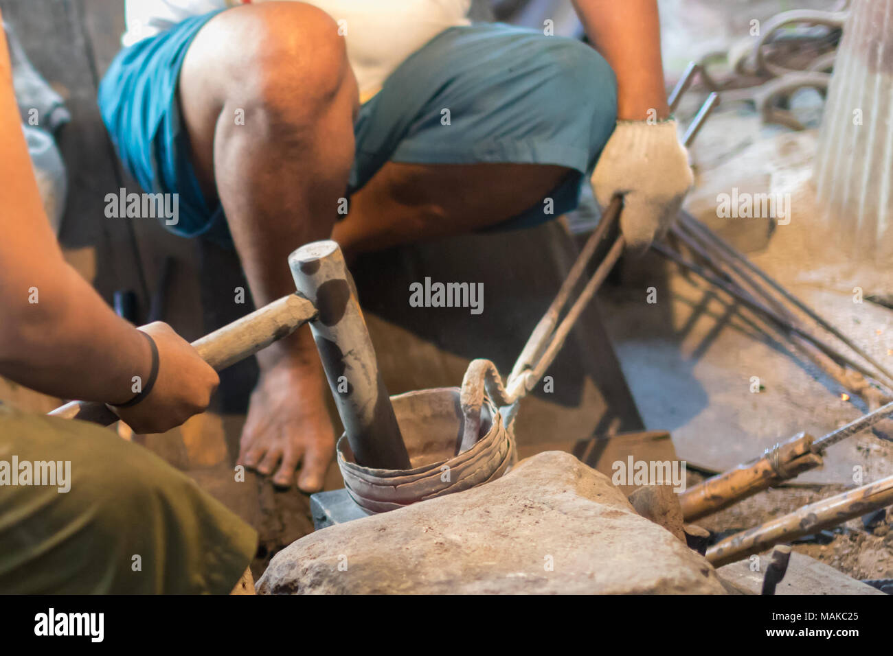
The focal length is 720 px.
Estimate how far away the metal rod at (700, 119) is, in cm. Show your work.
Opposite edges: (717, 92), (683, 145)
Real size ≈ 12.2 cm
Size in pixels = sqrt((717 - 683)^2 + (145 - 92)^2) = 63 px
Depth = focal length * real size / size in pixels = 720 * 12.2 / 63 = 139.4 cm
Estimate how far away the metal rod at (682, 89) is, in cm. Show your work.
Opposite edges: (697, 63), (669, 110)
Real size ≈ 11.1 cm
Size in pixels = sqrt((697 - 669)^2 + (110 - 63)^2) = 55 px
Depth = focal length * real size / size in pixels = 720 * 11.1 / 55 = 145.3 cm
